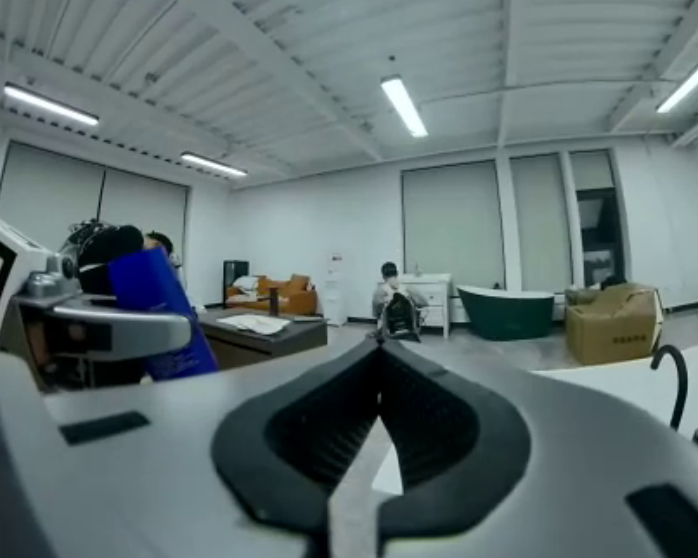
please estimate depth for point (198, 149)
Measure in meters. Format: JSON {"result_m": 3.84}
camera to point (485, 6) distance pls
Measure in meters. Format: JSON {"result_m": 1.05}
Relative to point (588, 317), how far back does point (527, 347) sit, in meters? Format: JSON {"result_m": 0.75}
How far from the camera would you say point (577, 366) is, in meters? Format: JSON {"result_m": 1.91}
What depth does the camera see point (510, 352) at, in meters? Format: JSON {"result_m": 2.56}
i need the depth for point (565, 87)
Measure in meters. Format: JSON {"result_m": 1.74}
